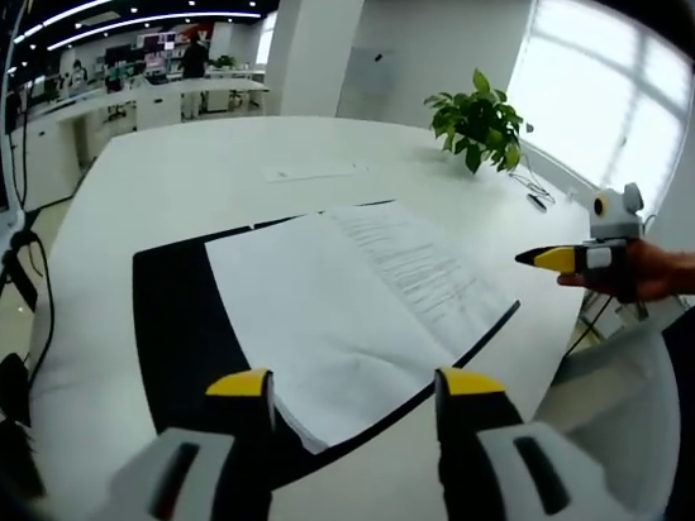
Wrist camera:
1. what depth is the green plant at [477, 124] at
74.3 centimeters
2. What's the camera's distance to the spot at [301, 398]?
20.8 centimeters
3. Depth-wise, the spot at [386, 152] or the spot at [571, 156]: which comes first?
the spot at [386, 152]
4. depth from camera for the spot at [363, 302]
30.5 centimeters
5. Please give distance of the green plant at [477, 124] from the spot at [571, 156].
177.7 centimeters
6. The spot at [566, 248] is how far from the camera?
21.9 centimeters
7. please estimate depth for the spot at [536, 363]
27.9 centimeters
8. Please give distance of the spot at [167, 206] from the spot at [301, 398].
37.9 centimeters
